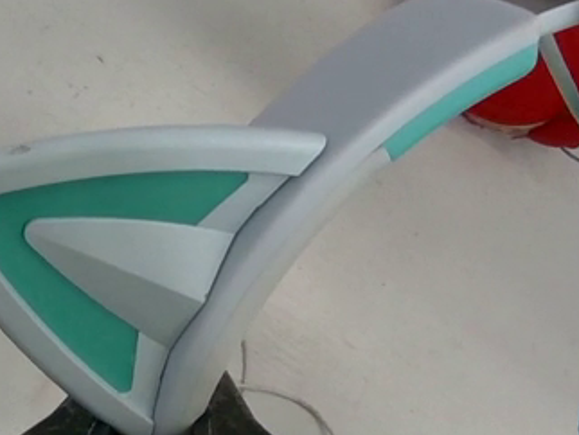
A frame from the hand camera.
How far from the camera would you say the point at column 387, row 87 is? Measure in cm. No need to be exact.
I'd say 10 cm.
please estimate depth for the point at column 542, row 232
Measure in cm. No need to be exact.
50 cm from the camera.
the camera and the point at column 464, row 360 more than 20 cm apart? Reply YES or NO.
YES
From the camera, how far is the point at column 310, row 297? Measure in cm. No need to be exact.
43 cm or so.
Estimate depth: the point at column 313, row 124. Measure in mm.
About 97 mm.
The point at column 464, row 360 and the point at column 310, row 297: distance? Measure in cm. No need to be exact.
~12 cm
